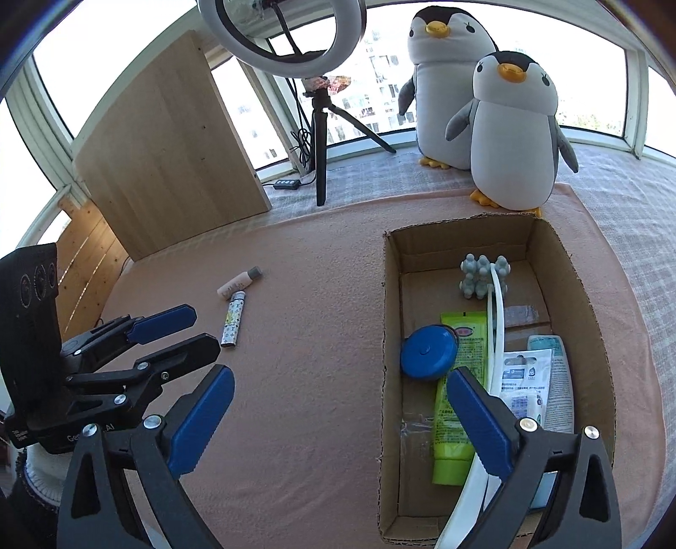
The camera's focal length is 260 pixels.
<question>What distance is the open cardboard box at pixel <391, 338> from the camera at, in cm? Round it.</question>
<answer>Around 20 centimetres.</answer>
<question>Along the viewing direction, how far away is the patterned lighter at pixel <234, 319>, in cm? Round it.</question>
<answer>Its depth is about 32 centimetres.</answer>
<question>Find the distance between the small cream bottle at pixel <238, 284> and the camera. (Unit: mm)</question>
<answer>Roughly 352 millimetres from the viewpoint.</answer>
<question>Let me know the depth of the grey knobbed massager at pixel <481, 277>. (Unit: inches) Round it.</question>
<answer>It's 8 inches away.</answer>
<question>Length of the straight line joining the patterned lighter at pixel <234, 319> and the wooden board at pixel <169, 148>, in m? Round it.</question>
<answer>roughly 0.39 metres</answer>
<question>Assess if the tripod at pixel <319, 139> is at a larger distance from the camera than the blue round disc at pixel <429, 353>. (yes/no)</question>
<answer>Yes.</answer>
